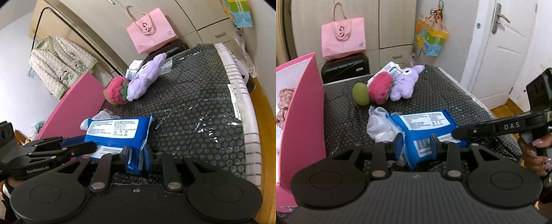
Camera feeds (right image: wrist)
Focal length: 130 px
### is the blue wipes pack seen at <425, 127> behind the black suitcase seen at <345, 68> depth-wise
No

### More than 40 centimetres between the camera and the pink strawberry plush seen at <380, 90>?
No

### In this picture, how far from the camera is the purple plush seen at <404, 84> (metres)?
0.267

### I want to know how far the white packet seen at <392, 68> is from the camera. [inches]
10.7

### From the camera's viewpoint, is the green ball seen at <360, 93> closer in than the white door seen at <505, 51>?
Yes

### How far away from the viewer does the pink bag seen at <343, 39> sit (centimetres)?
68.6

